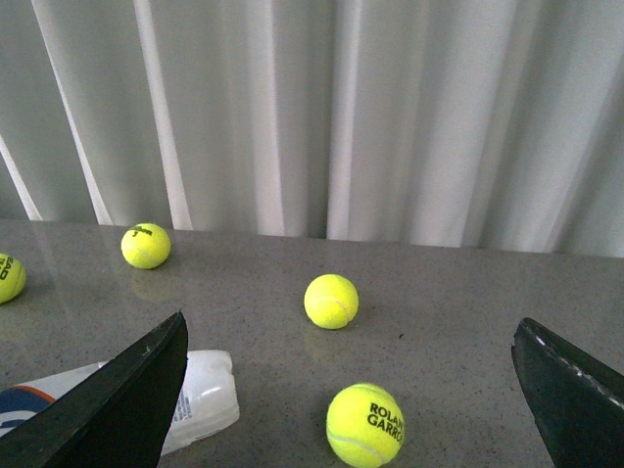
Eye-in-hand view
In this picture, how far from the camera is the spot at pixel (13, 292)?
20.5 inches
How far are the spot at pixel (34, 329) and the spot at pixel (433, 146) from each other?
24.3 inches
Answer this for the image: the spot at pixel (34, 329) closer to the camera than the spot at pixel (433, 146)? Yes or no?
yes
